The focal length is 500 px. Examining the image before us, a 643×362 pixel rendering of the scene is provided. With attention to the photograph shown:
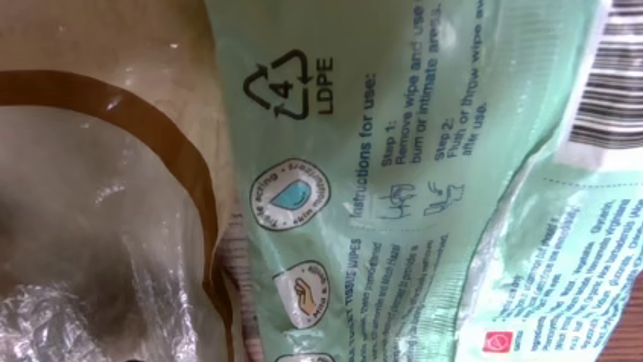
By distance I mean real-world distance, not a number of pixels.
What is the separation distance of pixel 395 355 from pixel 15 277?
3.16 inches

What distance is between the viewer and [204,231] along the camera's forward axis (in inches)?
3.78

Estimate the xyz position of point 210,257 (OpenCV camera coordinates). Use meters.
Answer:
(-0.023, 0.016, 0.098)

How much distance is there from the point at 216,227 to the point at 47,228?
1.26 inches

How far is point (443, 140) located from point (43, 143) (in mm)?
68

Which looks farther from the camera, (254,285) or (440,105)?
(254,285)

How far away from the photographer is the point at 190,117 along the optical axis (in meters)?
0.087

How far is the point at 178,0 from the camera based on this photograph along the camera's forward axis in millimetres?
80

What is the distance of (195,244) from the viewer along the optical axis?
9.6cm

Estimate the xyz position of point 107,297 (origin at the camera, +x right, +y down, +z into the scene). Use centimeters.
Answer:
(-4.4, 2.4, 9.6)

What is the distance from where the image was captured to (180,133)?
8.8 cm

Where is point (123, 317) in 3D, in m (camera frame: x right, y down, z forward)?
(-0.041, 0.028, 0.098)

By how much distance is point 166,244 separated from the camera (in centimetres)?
9.4

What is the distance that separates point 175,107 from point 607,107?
71 mm

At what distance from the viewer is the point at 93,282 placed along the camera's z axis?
9.4 cm

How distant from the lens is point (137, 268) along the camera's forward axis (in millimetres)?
95

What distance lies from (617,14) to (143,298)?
95 millimetres

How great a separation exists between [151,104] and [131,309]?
43 mm

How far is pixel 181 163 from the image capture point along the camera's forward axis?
0.295 feet

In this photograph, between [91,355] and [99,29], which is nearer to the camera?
[99,29]
